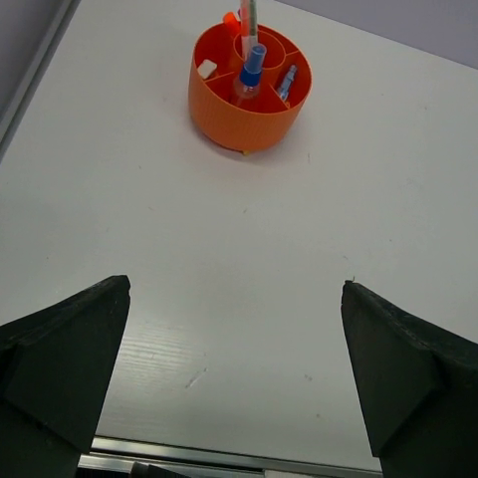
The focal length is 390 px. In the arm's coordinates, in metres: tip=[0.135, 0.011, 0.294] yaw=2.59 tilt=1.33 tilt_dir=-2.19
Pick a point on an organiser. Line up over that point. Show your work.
Organiser: pixel (243, 129)
Where the gripper would land: (173, 372)
Error right in the image ≈ 0.055 m
Error up in the image ≈ 0.272 m
Image right, in the arm's axes = (cos(yaw), sin(yaw)) = (cos(2.59), sin(2.59)) = (-0.852, 0.524)
Image up, in the arm's axes = (-sin(yaw), cos(yaw)) = (-0.524, -0.852)
Move = error right × image right + error up × image up = 0.055 × (-0.852, 0.524) + 0.272 × (-0.524, -0.852) = (-0.189, -0.203) m
Goal = tip + move = (0.135, 0.011) + (-0.189, -0.203) = (-0.054, -0.192) m
Length of the move = √((-0.189)² + (-0.203)²) = 0.277 m
Lined up to begin with (within 0.02 m)? 0.277 ≥ 0.02, so no
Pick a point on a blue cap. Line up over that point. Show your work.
Blue cap: pixel (252, 70)
Where the gripper would land: (173, 372)
Error right in the image ≈ 0.047 m
Error up in the image ≈ 0.293 m
Image right, in the arm's axes = (cos(yaw), sin(yaw)) = (cos(2.59), sin(2.59)) = (-0.852, 0.524)
Image up, in the arm's axes = (-sin(yaw), cos(yaw)) = (-0.524, -0.852)
Move = error right × image right + error up × image up = 0.047 × (-0.852, 0.524) + 0.293 × (-0.524, -0.852) = (-0.194, -0.225) m
Goal = tip + move = (0.135, 0.011) + (-0.194, -0.225) = (-0.059, -0.214) m
Length of the move = √((-0.194)² + (-0.225)²) = 0.297 m
Lined up to begin with (within 0.02 m)? 0.297 ≥ 0.02, so no
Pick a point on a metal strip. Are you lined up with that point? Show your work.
Metal strip: pixel (0, 139)
Where the gripper would land: (173, 372)
Error right in the image ≈ -0.225 m
Error up in the image ≈ 0.256 m
Image right, in the arm's axes = (cos(yaw), sin(yaw)) = (cos(2.59), sin(2.59)) = (-0.852, 0.524)
Image up, in the arm's axes = (-sin(yaw), cos(yaw)) = (-0.524, -0.852)
Move = error right × image right + error up × image up = -0.225 × (-0.852, 0.524) + 0.256 × (-0.524, -0.852) = (0.058, -0.336) m
Goal = tip + move = (0.135, 0.011) + (0.058, -0.336) = (0.193, -0.325) m
Length of the move = √(0.058² + (-0.336)²) = 0.341 m
Lined up (within 0.02 m)? 0.341 ≥ 0.02, so no
